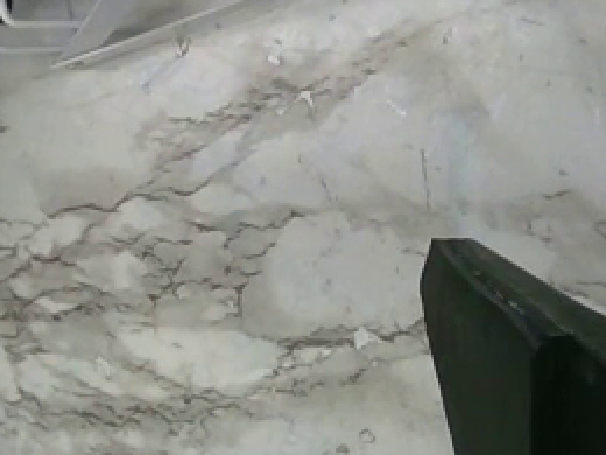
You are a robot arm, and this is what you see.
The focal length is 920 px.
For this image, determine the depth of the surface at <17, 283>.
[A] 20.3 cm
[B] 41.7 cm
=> B
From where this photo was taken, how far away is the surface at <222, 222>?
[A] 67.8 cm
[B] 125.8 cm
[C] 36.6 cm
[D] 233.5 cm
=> C
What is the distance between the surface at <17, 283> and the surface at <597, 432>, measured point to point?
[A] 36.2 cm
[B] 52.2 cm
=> A
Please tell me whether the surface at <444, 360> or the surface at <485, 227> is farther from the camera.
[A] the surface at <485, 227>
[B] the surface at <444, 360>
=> A
